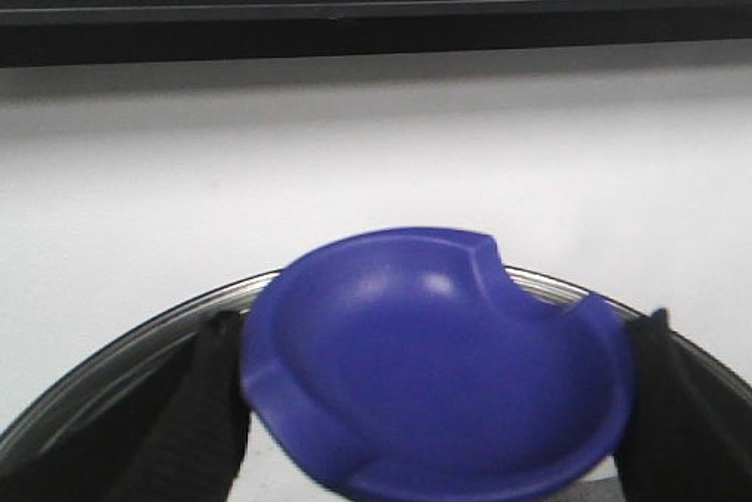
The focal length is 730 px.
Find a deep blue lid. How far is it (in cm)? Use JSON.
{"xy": [426, 388], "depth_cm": 11.2}
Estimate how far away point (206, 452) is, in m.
0.091
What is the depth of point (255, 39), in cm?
29.9
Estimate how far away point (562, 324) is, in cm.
11.6
